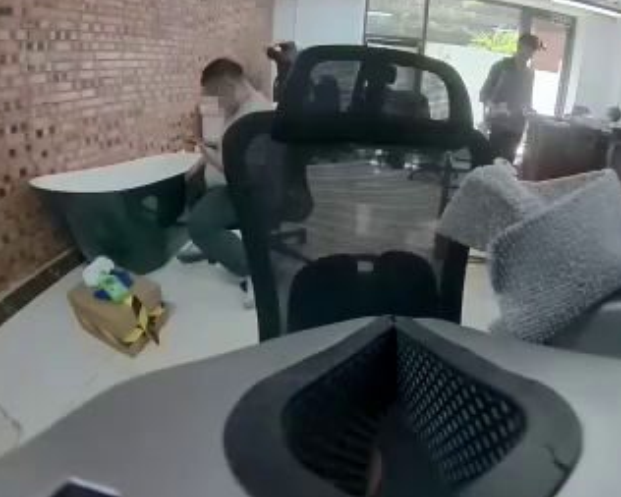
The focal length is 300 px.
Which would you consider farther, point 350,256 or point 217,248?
point 217,248

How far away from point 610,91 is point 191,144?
5.562 metres

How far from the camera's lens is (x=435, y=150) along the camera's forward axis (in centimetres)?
46.7

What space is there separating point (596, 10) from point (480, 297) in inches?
154.24

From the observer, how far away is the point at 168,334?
145.1cm

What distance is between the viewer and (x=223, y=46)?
2.760m

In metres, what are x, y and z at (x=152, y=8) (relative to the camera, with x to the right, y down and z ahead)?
(-1.357, -1.686, 1.788)

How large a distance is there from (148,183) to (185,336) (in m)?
0.810

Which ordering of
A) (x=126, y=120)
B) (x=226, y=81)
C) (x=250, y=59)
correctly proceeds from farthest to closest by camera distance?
(x=250, y=59)
(x=126, y=120)
(x=226, y=81)

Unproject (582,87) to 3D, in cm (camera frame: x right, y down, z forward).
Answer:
(383.0, -212.8, 261.5)

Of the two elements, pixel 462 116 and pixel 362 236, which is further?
pixel 362 236

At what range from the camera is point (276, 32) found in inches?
143.20

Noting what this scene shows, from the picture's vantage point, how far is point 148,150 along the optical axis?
89.90 inches

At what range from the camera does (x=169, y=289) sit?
5.678 ft

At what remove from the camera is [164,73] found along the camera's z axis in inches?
85.75

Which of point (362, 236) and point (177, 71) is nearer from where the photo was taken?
point (362, 236)

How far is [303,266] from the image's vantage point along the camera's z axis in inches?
22.29

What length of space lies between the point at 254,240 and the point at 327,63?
0.320 metres

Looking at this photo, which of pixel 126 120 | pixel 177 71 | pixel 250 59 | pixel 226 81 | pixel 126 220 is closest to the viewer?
pixel 226 81

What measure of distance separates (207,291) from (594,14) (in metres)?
5.589

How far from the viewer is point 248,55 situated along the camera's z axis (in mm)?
3259

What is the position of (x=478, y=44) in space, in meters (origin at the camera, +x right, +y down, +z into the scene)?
(2.236, -2.783, 2.968)

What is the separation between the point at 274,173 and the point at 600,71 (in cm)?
504.7
